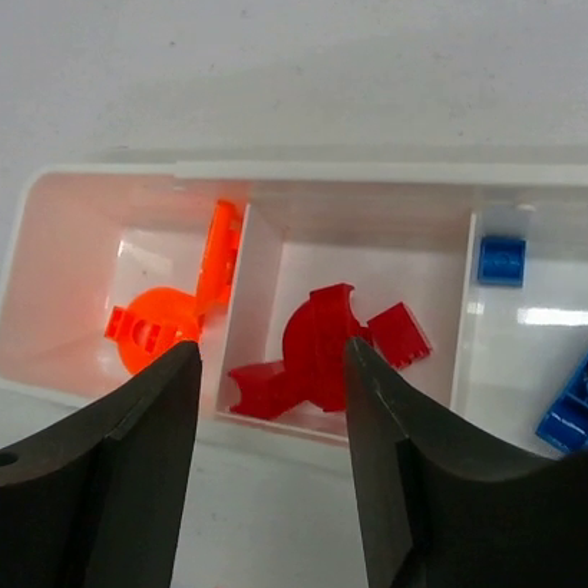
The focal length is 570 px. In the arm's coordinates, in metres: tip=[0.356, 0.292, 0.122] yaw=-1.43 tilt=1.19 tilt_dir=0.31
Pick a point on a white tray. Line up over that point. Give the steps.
White tray: at (346, 172)
Going straight down, the gripper lands at: (371, 383)
Error right in the picture: about 0.014 m (measured parallel to the ground, though from here the point appears left of the landing spot)
Error up in the picture: about 0.063 m
Picture right, in the arm's axes = (cos(yaw), sin(yaw)) = (cos(-1.43), sin(-1.43)) = (0.140, -0.990)
Picture up, in the arm's axes = (-sin(yaw), cos(yaw)) = (0.990, 0.140)
Move = error right * picture right + error up * picture up = 0.014 * (0.140, -0.990) + 0.063 * (0.990, 0.140) = (0.064, -0.005) m
Goal = tip + move = (0.356, 0.292) + (0.064, -0.005) = (0.420, 0.287) m
Length of the move = sqrt(0.064^2 + (-0.005)^2) = 0.064 m
Already lined up (within 0.02 m)? 0.064 >= 0.02, so no
